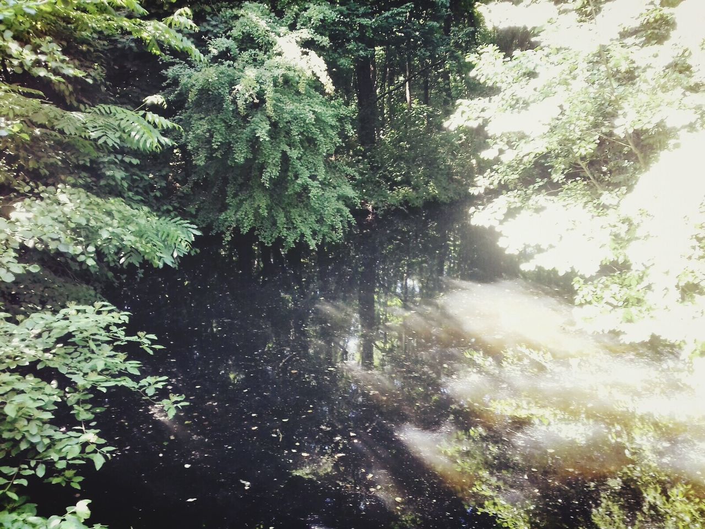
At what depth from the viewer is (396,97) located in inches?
714

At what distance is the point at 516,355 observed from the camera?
21.8 feet

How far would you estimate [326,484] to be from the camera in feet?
14.2

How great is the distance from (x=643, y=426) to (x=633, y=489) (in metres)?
1.11

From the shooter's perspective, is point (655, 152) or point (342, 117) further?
point (342, 117)

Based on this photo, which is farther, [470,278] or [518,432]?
[470,278]

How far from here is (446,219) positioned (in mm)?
14625

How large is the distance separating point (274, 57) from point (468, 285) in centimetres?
610

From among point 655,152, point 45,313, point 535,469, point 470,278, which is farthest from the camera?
point 470,278

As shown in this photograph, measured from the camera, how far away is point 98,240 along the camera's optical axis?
365 centimetres

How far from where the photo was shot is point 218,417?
5211mm

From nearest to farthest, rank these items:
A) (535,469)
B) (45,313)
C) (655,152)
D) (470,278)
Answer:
(45,313)
(535,469)
(655,152)
(470,278)

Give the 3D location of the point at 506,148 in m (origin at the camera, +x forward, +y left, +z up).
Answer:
(6.29, -2.23, 1.68)

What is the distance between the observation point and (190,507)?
4023 millimetres

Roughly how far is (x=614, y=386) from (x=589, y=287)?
1562 millimetres

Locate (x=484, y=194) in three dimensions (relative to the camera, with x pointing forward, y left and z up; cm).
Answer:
(1664, -508, 267)

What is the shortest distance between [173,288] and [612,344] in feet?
26.7

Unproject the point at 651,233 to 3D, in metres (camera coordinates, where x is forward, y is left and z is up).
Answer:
(4.06, -2.80, 0.29)

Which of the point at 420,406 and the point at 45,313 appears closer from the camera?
the point at 45,313

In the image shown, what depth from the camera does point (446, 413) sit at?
17.6 ft

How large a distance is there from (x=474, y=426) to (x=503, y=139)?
399 centimetres

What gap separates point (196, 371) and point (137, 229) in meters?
2.63

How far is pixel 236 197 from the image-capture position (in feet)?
30.2
